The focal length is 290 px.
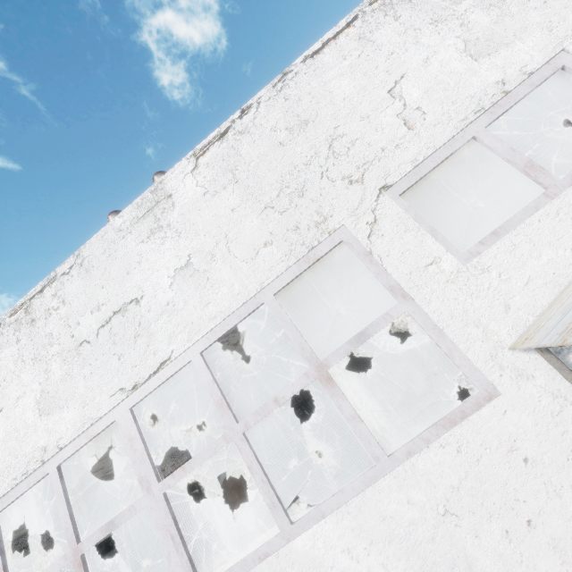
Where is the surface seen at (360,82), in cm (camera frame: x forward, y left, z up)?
(418, -109, 297)

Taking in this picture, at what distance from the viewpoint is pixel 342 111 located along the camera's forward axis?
4152 millimetres

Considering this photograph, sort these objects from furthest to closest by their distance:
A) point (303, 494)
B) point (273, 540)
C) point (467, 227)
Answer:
point (467, 227), point (303, 494), point (273, 540)

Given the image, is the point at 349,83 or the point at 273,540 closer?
the point at 273,540

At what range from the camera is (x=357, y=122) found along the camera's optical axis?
4.03 meters

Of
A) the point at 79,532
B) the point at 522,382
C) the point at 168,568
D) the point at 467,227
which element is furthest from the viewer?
the point at 168,568

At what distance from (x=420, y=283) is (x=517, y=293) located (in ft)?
3.03

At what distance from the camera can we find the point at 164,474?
22.5 metres

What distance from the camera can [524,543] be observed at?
2516 millimetres

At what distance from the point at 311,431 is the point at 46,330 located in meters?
11.2

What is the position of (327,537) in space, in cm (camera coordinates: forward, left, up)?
(295, -43, -259)

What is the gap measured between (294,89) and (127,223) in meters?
3.50

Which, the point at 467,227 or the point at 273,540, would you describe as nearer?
the point at 273,540

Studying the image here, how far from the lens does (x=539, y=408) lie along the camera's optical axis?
271cm

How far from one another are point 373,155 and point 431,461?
366 centimetres

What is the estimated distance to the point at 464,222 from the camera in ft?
34.9

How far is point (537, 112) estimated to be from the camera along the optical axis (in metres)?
5.89

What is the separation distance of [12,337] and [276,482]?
310 inches

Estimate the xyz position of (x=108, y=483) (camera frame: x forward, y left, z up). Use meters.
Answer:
(17.47, 10.84, -12.09)

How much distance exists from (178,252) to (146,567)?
13.4m

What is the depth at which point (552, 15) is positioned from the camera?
11.8ft

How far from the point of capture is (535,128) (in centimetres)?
613

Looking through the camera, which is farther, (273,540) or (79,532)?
(79,532)
